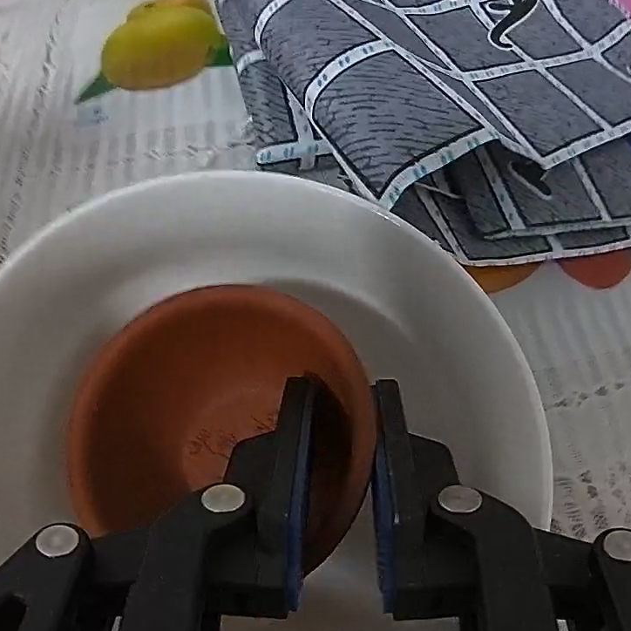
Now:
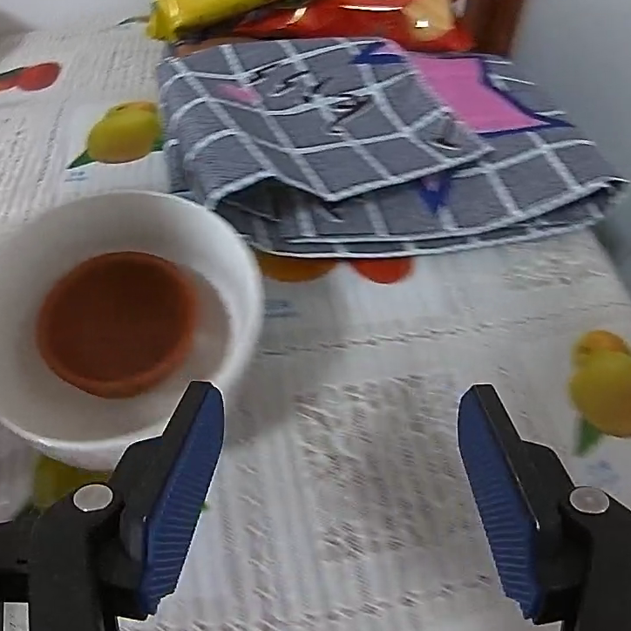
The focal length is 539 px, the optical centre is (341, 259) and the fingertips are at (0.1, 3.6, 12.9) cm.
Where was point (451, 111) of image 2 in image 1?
out of view
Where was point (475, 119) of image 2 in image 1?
out of view
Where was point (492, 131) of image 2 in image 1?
out of view
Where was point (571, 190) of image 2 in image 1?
out of view
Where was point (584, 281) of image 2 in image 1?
out of view
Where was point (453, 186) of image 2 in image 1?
out of view
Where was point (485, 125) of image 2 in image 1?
out of view
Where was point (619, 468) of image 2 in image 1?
out of view
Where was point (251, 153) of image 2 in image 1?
[442, 91]
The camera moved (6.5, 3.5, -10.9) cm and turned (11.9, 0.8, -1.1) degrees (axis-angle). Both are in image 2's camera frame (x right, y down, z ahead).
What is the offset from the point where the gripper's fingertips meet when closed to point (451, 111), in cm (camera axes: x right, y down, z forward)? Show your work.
In image 1: out of view, so can't triangulate
Depth ≈ 33.2 cm
Right of the camera ≈ 7.0 cm
Down from the camera ≈ -9.5 cm
From the fingertips = (right, down, depth) - fingertips = (7.0, -9.5, 33.2) - (0.1, 3.6, 12.9) = (6.9, -13.1, 20.3) cm
Is that point where the fingertips would close? no
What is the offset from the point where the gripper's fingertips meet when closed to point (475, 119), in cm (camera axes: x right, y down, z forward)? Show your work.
In image 1: out of view, so can't triangulate
Depth ≈ 33.1 cm
Right of the camera ≈ 8.6 cm
Down from the camera ≈ -9.0 cm
From the fingertips = (right, down, depth) - fingertips = (8.6, -9.0, 33.1) - (0.1, 3.6, 12.9) = (8.5, -12.6, 20.2) cm
Is that point where the fingertips would close? no
